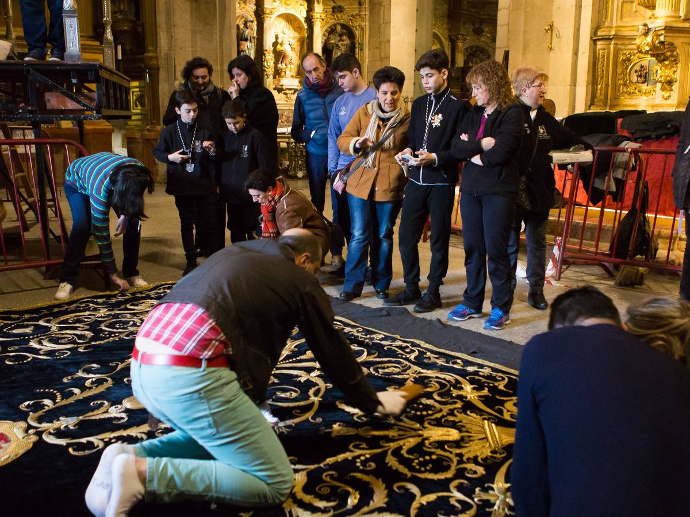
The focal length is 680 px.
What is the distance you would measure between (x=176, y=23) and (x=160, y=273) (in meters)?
7.68

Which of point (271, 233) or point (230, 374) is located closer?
point (230, 374)

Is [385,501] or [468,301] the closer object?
[385,501]

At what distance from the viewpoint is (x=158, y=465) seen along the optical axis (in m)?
2.18

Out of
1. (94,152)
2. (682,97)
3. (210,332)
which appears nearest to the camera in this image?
(210,332)

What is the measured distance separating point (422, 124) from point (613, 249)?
2.27 m

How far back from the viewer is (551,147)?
5.00 metres

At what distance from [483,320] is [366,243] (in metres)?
1.05

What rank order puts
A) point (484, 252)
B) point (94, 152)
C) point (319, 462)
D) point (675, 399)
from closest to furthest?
point (675, 399), point (319, 462), point (484, 252), point (94, 152)

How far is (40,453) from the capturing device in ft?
9.10

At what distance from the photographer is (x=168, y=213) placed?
9.10m

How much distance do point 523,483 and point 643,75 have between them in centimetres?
950

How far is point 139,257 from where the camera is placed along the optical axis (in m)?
6.57

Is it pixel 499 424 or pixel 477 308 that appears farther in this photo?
pixel 477 308

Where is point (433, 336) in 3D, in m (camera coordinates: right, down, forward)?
(0.56, 0.50, 4.31)

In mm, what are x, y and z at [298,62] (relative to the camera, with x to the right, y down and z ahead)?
(-1126, -4758, 16590)

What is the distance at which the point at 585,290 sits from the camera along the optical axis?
200 cm

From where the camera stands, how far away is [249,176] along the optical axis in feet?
15.5

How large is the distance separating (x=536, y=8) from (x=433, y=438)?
28.9 feet

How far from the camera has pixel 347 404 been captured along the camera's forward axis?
3.25 meters

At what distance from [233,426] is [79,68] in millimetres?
4365

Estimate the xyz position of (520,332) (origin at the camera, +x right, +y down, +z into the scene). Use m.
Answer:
(1.13, 0.48, 4.43)

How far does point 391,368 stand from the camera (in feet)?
12.2
